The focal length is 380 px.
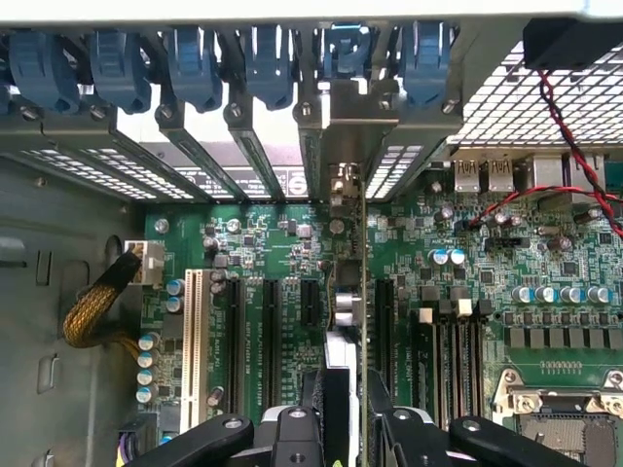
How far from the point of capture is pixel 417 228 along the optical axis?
21.7 cm

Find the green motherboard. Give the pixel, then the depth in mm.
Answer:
[283,233], 219 mm

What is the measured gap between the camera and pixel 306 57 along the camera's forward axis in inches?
4.13

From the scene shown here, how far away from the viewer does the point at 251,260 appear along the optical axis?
0.714ft

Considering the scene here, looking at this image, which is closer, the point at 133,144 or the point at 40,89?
the point at 40,89

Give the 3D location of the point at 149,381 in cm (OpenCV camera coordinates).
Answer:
(-8.7, 7.8, 20.5)

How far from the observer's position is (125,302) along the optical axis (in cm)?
20.7

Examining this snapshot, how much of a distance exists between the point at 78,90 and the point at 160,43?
0.098ft

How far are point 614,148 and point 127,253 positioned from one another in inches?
9.36

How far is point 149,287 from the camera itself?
217mm

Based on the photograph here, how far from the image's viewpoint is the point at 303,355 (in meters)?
0.211

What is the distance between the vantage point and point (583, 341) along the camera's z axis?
0.203 meters

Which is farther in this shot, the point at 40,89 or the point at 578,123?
the point at 578,123

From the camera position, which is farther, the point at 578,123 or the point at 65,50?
the point at 578,123

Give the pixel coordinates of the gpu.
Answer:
(361, 291)

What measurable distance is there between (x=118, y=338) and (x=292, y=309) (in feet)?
0.305

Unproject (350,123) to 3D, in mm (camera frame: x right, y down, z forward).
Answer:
(12, -33, 109)

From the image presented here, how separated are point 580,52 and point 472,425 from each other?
94 mm

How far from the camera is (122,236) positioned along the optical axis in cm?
21.0
